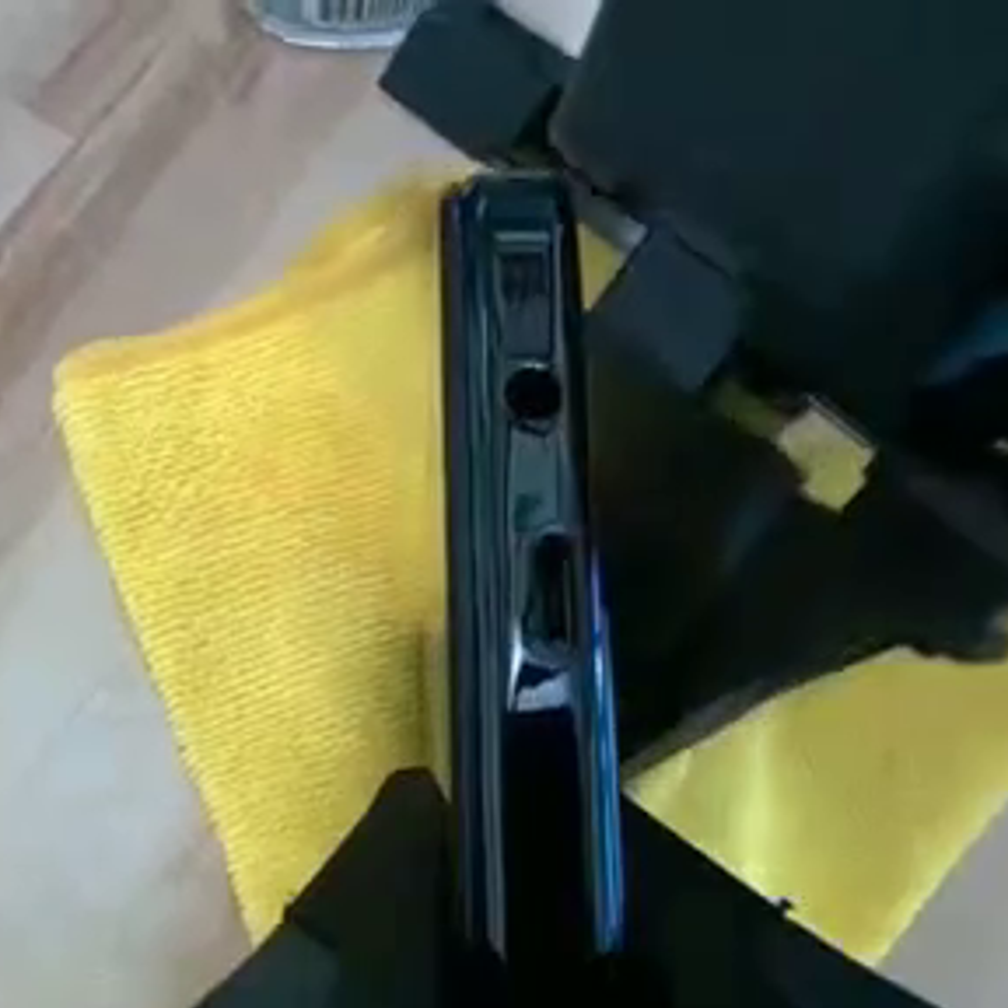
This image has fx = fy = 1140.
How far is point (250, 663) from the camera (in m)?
0.14
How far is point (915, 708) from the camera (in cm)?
20.7
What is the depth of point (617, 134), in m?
0.11
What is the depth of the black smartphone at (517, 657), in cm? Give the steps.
Actual size ≈ 1.1 cm
Endpoints: (448, 659), (606, 656)
Size in pixels = √((606 - 448)² + (659 - 656)²) = 158 px
Distance from the camera = focal length × actual size / size in pixels = 1140 × 1.1 / 158 = 7.9 cm
